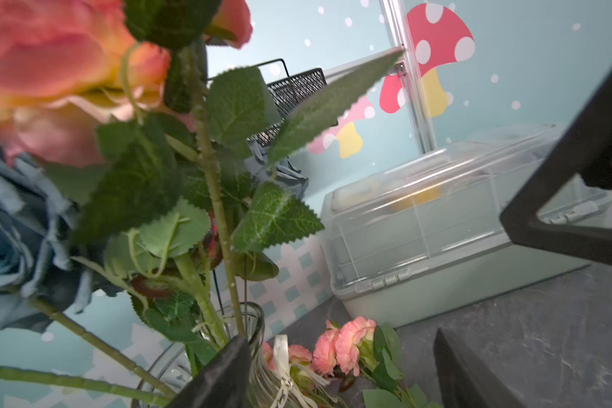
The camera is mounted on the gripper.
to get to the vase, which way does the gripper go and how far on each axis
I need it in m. left: 0.057m; down: 0.111m; forward: 0.045m
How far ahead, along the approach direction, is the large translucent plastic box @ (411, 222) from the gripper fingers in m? about 0.243m
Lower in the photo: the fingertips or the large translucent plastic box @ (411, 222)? the fingertips
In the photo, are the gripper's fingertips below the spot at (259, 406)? no
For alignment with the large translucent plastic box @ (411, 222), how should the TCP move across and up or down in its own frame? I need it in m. right: 0.101m; down: 0.082m
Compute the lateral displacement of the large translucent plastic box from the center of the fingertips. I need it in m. right: 0.101m
